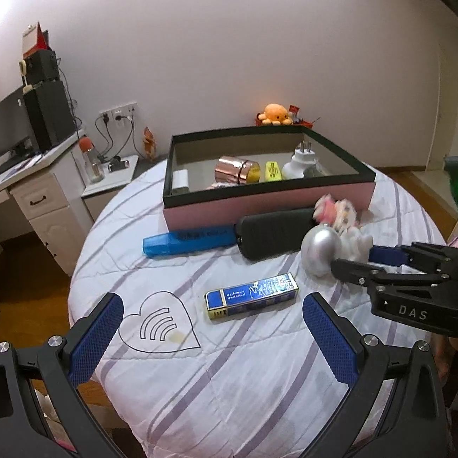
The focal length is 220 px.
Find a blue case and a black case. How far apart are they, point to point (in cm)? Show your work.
Blue case: pixel (189, 239), depth ≈ 23.0 cm
Black case: pixel (273, 233), depth ≈ 21.2 cm
Offset in the image plane ≈ 8.6 cm
Depth offset = 23.0 - 21.2 = 1.8 cm
Straight-line distance = √(offset in the image plane² + depth offset²) = √(8.6² + 1.8²) = 8.8 cm
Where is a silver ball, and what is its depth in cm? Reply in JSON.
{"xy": [320, 251], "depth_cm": 17.2}
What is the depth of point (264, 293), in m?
0.171
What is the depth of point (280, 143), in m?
0.406
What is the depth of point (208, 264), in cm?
21.8
